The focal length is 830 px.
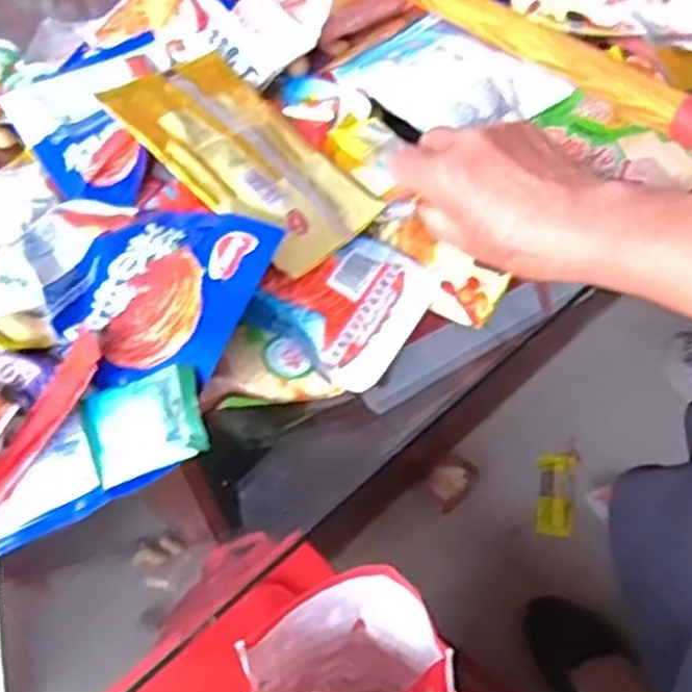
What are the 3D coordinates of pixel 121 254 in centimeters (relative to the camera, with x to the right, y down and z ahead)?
(-12.0, -4.9, 44.8)

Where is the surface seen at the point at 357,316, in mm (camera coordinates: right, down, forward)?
(6, -16, 463)

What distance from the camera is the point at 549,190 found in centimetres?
41.5

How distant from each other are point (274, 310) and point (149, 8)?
28.8cm

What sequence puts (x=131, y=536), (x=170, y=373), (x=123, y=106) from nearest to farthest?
(x=170, y=373)
(x=123, y=106)
(x=131, y=536)

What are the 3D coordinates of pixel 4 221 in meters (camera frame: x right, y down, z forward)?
(-0.209, -0.077, 0.515)

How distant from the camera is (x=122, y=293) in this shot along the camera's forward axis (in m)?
0.44

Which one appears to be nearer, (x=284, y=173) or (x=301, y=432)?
(x=284, y=173)

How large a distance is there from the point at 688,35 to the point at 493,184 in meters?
0.22

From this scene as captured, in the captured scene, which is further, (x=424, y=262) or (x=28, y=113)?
(x=28, y=113)

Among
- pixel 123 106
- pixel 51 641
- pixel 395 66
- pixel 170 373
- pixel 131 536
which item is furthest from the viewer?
pixel 131 536

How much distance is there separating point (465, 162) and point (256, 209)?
0.12m

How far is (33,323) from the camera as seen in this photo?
438mm

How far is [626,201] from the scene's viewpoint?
387mm

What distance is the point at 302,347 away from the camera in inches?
17.84

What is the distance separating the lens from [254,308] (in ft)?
1.51

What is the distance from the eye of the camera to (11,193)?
52.3 centimetres

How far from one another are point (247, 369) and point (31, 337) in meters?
0.11

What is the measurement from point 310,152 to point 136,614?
57.2 centimetres

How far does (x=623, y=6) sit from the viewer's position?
22.55 inches

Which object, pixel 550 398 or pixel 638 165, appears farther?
pixel 550 398

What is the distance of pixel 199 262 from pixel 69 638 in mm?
563

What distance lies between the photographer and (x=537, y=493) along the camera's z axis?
0.94m
